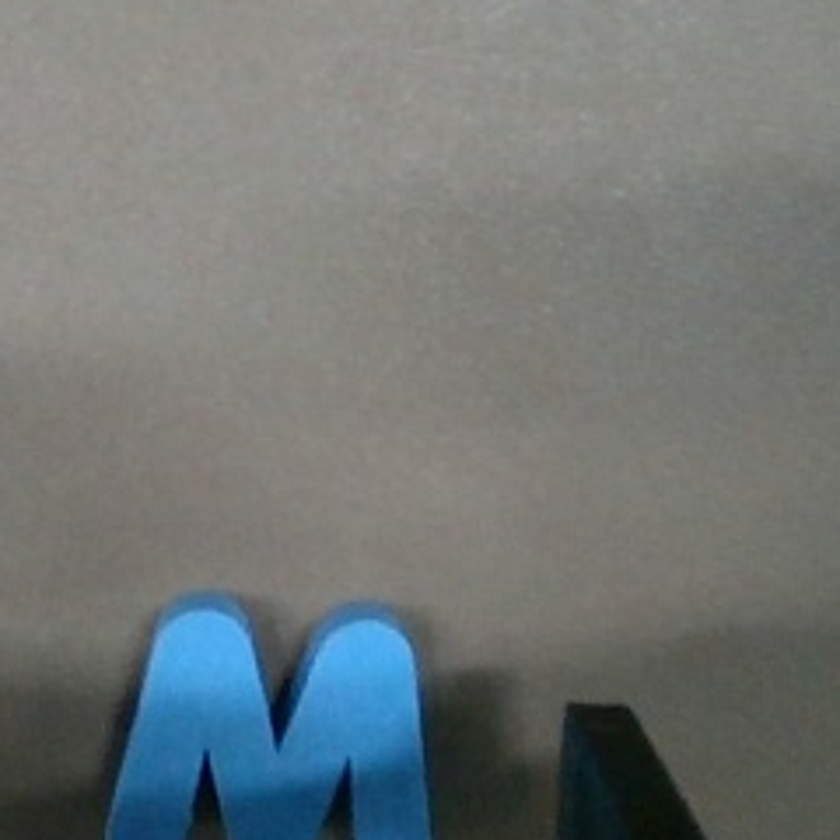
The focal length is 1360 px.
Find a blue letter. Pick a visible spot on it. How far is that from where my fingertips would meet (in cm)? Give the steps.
Where the fingertips would meet: pixel (164, 769), depth ≈ 16.4 cm
Blue letter: pixel (351, 729), depth ≈ 15.9 cm
Ahead = object depth - fingertip depth = 15.9 - 16.4 = -0.5 cm
Right of the fingertips ≈ 2.2 cm
Down from the fingertips ≈ -0.7 cm
Straight-line distance = sqrt(ahead^2 + right^2 + down^2) = sqrt((-0.5)^2 + 2.2^2 + (-0.7)^2) = 2.4 cm
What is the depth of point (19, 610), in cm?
16.5
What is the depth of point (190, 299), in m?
0.17
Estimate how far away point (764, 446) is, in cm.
16.9
